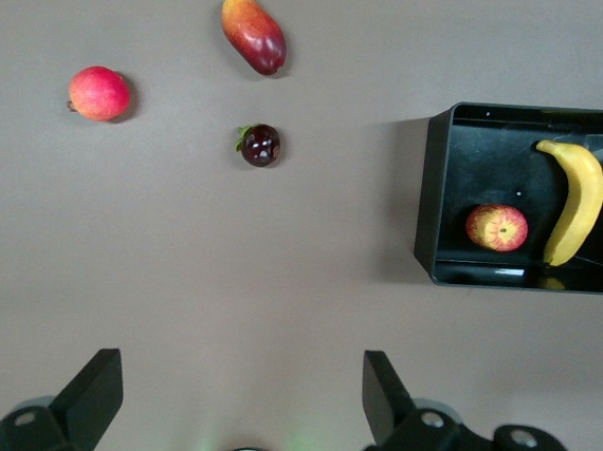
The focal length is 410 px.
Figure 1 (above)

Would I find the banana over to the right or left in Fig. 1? right
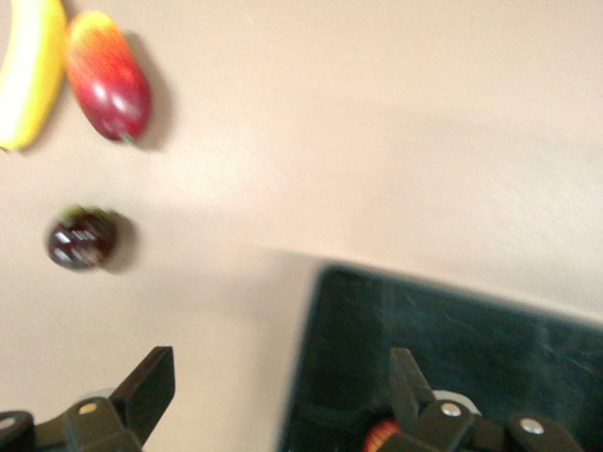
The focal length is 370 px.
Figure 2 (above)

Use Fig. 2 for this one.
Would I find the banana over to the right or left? left
